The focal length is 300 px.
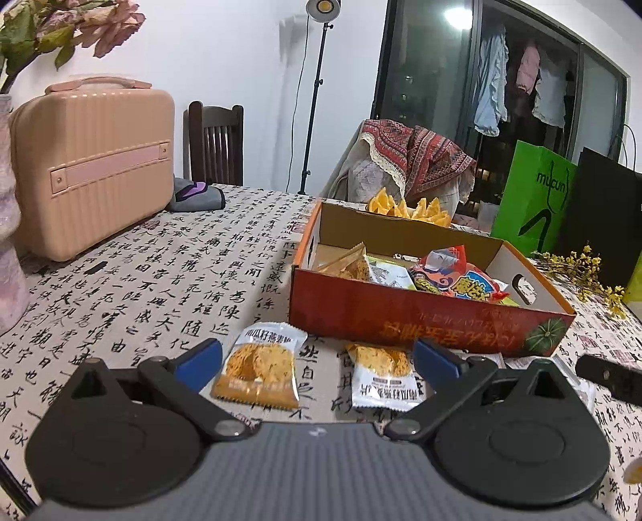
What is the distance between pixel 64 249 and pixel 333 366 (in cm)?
37.6

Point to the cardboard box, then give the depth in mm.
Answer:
(401, 320), 269 mm

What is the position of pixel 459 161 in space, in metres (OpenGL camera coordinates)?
(0.610, 0.459, -1.144)

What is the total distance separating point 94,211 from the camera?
1.116 feet

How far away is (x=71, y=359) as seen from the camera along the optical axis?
0.194 metres

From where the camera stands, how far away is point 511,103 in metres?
2.216

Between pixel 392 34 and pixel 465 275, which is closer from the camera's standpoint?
pixel 465 275

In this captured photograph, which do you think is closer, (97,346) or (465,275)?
(97,346)

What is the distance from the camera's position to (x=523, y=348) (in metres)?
0.274

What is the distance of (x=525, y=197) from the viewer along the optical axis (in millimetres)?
556

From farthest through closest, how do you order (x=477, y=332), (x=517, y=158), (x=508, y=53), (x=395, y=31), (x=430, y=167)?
(x=508, y=53), (x=395, y=31), (x=430, y=167), (x=517, y=158), (x=477, y=332)

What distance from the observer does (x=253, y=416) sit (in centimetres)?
19.8

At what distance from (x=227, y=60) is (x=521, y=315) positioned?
1201mm

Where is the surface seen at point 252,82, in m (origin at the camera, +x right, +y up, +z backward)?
(-0.314, 0.880, -1.215)

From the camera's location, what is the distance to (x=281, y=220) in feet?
1.878

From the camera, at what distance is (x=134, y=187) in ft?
1.360

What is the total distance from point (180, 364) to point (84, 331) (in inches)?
8.91

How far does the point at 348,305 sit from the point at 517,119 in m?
3.272
